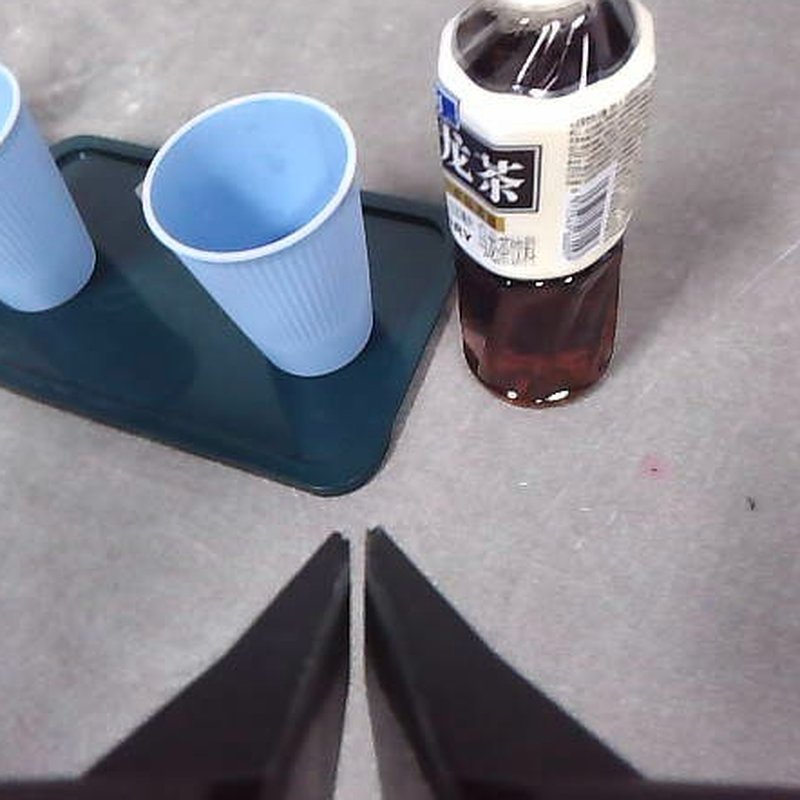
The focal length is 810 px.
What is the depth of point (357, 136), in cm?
45.7
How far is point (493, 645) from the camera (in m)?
0.313
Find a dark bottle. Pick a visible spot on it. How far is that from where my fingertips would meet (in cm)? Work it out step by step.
Where the fingertips would meet: pixel (359, 559), depth ≈ 12.3 cm
Dark bottle: pixel (543, 165), depth ≈ 22.9 cm
Ahead = object depth - fingertip depth = 22.9 - 12.3 = 10.6 cm
Right of the fingertips ≈ 5.2 cm
Down from the fingertips ≈ -8.5 cm
Total distance = sqrt(ahead^2 + right^2 + down^2) = sqrt(10.6^2 + 5.2^2 + (-8.5)^2) = 14.5 cm
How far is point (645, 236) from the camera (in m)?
0.390
